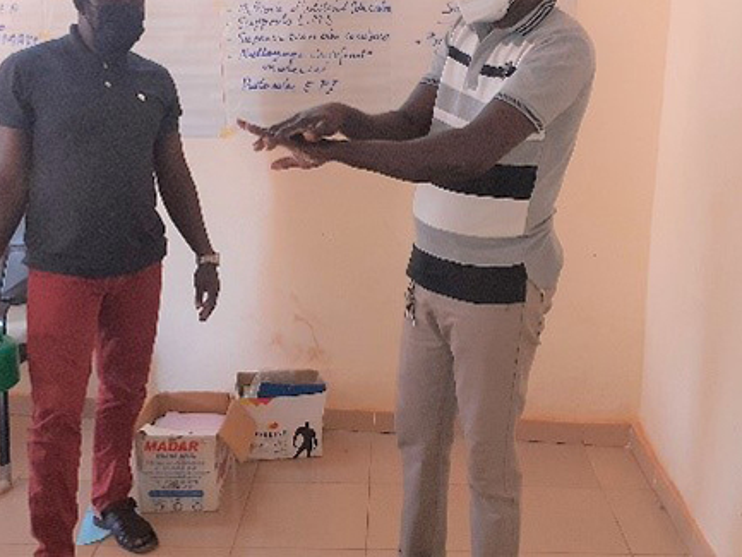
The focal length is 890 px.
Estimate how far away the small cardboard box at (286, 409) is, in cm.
280.9
